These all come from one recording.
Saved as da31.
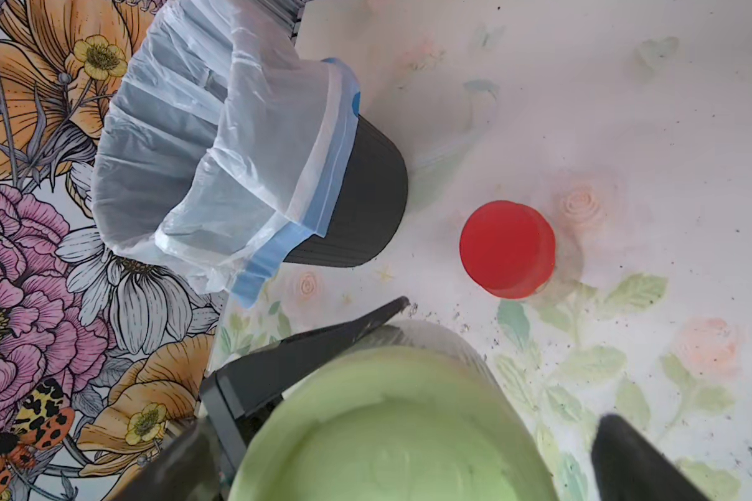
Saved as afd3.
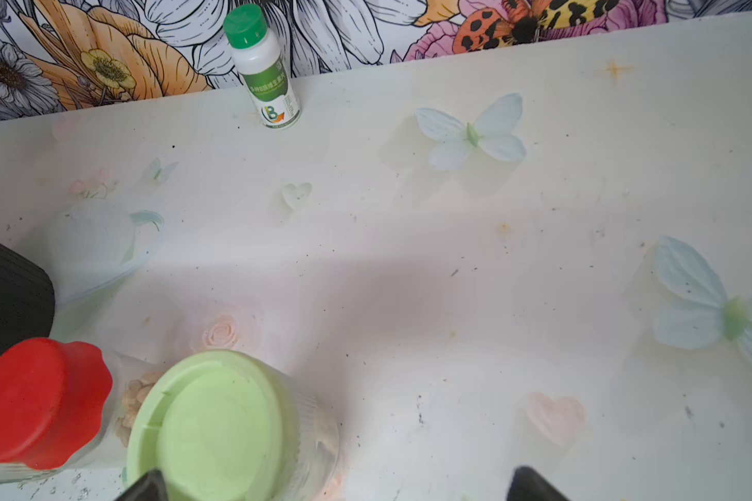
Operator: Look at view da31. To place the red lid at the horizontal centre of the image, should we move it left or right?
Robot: left
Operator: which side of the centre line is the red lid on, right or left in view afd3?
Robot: left
